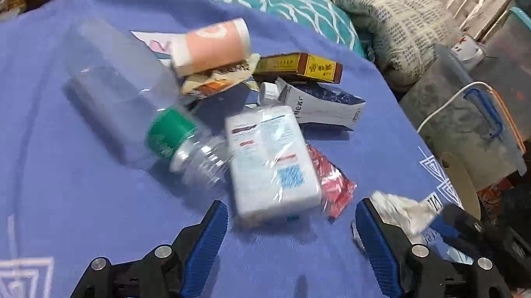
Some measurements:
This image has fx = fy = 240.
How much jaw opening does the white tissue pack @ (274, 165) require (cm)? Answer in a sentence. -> The true width of the white tissue pack @ (274, 165) is 6.2cm.
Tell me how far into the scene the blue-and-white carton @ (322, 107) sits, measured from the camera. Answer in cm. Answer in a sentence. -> The blue-and-white carton @ (322, 107) has a depth from the camera of 25.9cm.
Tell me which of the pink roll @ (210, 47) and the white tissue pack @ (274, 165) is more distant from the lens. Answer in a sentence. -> In this photo, of the pink roll @ (210, 47) and the white tissue pack @ (274, 165), the more distant one is the pink roll.
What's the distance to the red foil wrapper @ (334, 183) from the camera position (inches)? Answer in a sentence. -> From the lens, the red foil wrapper @ (334, 183) is about 9.2in away.
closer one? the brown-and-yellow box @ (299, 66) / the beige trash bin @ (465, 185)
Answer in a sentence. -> Depth-wise, of the brown-and-yellow box @ (299, 66) and the beige trash bin @ (465, 185), the nearer is the brown-and-yellow box.
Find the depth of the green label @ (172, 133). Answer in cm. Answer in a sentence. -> Seen from the camera, the green label @ (172, 133) lies at a depth of 13.8cm.
